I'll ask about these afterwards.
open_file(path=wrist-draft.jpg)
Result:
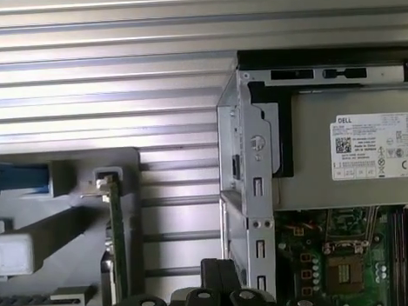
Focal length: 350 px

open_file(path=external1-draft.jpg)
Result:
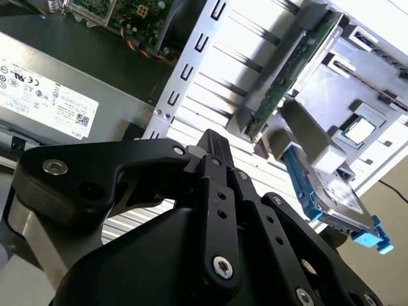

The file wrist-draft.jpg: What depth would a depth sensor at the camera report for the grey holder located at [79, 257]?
36.1cm
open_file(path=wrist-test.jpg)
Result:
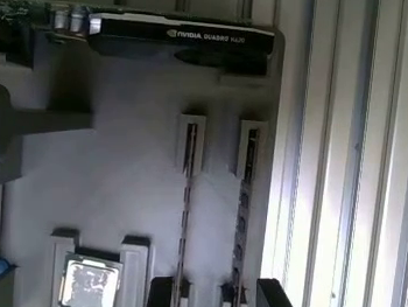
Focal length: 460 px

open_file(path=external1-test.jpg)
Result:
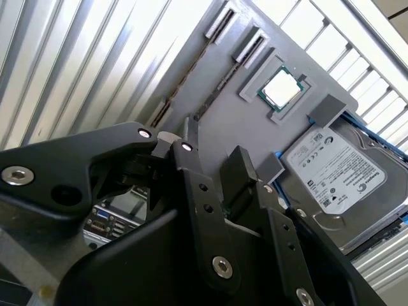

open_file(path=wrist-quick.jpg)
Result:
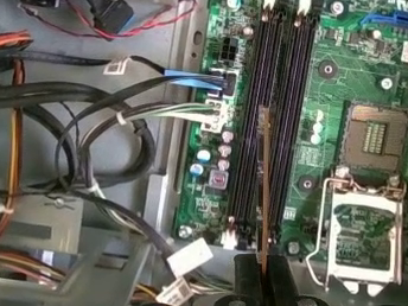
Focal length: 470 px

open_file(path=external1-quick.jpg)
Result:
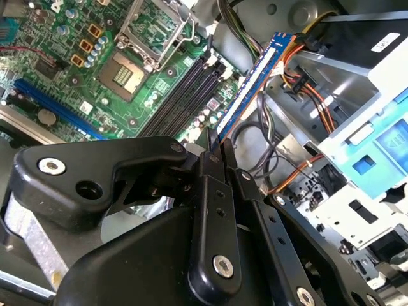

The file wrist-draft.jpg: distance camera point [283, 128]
21.1cm
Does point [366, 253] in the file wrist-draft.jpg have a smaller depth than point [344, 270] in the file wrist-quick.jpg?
No
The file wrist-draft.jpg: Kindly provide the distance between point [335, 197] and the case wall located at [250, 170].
6.3cm
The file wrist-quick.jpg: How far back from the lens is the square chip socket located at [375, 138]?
29.8cm
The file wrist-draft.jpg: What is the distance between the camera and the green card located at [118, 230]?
30.9cm
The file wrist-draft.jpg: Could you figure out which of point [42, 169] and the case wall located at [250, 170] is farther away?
Point [42, 169]
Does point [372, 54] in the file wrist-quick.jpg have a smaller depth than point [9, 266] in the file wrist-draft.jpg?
No
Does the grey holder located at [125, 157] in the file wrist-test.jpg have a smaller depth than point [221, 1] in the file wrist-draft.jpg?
Yes
